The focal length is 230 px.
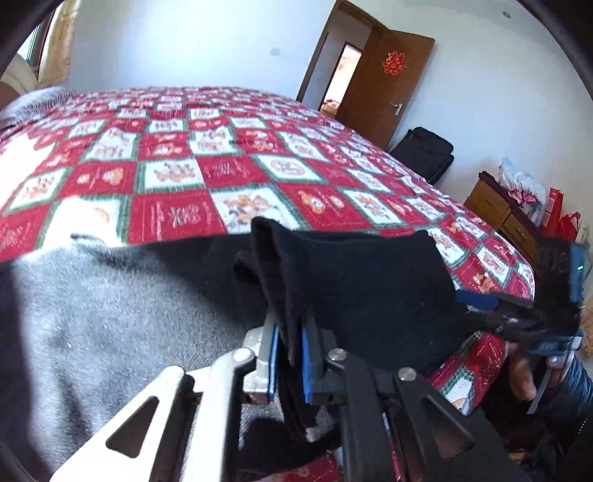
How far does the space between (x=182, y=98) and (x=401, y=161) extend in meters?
1.89

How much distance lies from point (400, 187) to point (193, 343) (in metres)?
0.48

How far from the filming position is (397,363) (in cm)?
13.4

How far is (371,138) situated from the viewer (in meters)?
2.12

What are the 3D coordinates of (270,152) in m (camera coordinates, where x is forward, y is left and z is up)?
(0.341, 0.031, 0.163)

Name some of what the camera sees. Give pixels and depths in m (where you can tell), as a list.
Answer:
- wooden cabinet (497, 211)
- black bag (426, 152): 1.619 m
- dark pants (352, 289): 0.159 m
- brown door (386, 85): 1.774 m

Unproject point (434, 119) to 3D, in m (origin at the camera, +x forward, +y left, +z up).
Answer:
(1.538, -1.363, 1.261)

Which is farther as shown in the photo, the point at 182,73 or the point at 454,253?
the point at 182,73

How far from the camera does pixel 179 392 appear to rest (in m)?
0.06

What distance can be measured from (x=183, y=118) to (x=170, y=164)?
25.5 centimetres

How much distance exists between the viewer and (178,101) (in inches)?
20.15

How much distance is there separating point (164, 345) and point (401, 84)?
8.637 ft

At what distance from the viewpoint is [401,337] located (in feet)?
0.48

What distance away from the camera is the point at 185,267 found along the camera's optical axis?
122 mm

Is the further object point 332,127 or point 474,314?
point 332,127

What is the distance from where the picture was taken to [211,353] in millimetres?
99

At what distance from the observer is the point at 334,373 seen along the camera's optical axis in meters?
0.07
